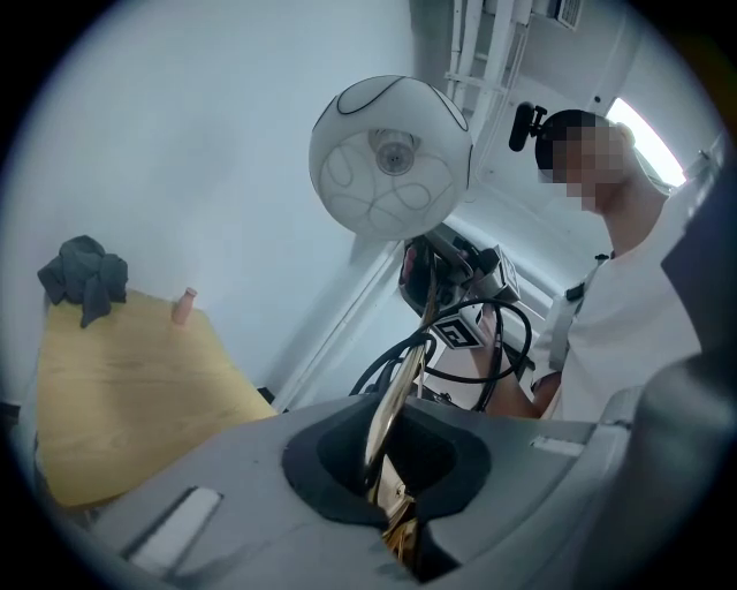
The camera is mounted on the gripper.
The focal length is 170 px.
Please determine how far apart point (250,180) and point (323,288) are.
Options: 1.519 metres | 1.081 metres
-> 1.081 metres
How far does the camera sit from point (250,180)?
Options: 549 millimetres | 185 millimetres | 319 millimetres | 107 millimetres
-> 549 millimetres
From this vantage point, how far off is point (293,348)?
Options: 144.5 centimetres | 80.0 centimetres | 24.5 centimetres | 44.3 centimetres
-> 144.5 centimetres
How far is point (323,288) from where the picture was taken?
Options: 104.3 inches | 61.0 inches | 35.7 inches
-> 61.0 inches
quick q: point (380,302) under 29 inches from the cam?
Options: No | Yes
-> No
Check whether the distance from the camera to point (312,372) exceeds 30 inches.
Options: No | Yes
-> Yes
